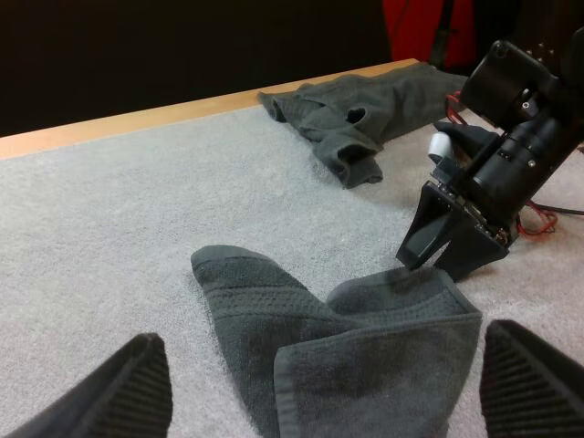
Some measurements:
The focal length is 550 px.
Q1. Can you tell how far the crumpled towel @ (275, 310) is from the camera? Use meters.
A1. 0.454 meters

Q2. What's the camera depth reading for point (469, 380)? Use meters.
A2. 0.455 meters

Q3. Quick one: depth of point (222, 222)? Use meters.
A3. 0.596 meters

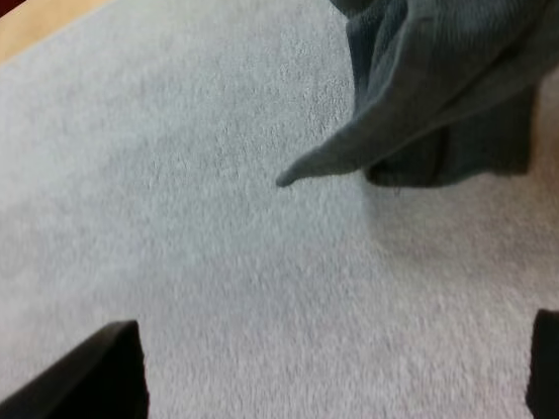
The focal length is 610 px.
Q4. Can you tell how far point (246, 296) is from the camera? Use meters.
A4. 0.400 meters

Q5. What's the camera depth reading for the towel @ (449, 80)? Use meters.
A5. 0.274 meters

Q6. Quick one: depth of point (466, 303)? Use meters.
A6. 0.317 meters

